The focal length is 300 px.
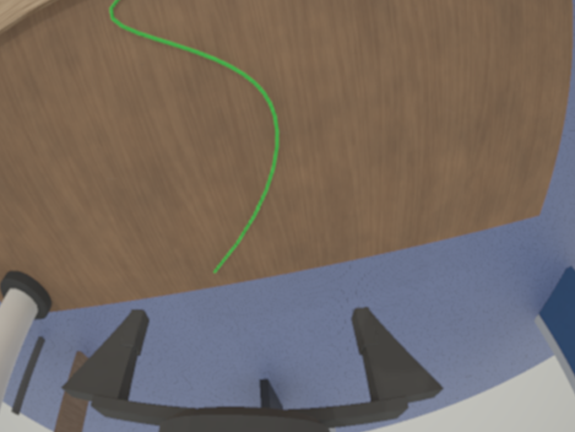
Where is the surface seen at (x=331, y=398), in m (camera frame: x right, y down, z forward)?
(0.396, 1.534, 2.184)

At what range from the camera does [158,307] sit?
1303 mm

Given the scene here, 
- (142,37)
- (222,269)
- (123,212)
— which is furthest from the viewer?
(222,269)

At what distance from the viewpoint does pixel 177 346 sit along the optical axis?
1.507 metres

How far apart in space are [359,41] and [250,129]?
11.8cm

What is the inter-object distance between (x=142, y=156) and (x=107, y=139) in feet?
0.124

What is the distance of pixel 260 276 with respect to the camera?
0.338 m

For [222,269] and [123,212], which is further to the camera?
[222,269]

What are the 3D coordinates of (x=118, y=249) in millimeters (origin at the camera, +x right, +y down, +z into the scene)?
(-188, 35, 293)

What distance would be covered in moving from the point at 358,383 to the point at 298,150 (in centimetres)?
233.8

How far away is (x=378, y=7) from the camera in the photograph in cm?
19.3

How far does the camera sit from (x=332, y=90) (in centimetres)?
23.1

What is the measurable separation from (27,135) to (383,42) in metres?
0.332

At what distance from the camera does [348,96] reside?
23.5 centimetres

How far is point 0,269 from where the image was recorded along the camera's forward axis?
28.2cm

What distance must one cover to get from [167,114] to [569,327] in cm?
293.5

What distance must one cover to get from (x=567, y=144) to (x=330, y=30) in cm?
163.1

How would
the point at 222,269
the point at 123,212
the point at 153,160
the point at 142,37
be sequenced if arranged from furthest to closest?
1. the point at 222,269
2. the point at 123,212
3. the point at 153,160
4. the point at 142,37

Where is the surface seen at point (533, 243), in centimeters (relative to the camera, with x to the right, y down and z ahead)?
(151.7, 12.6, 139.1)

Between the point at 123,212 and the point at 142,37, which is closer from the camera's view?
the point at 142,37

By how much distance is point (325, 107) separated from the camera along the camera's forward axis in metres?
0.239

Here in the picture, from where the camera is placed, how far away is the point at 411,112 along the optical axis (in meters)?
0.247

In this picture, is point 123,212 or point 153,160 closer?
point 153,160
